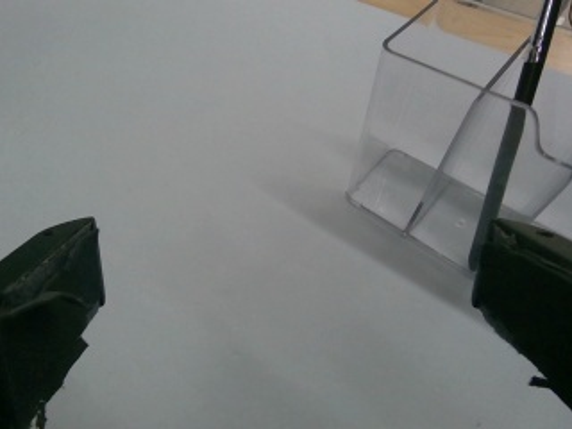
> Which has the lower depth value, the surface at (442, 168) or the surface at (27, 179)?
The surface at (442, 168).
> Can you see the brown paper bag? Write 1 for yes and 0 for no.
0
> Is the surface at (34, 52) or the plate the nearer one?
No plate in view.
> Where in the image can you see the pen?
(526, 81)
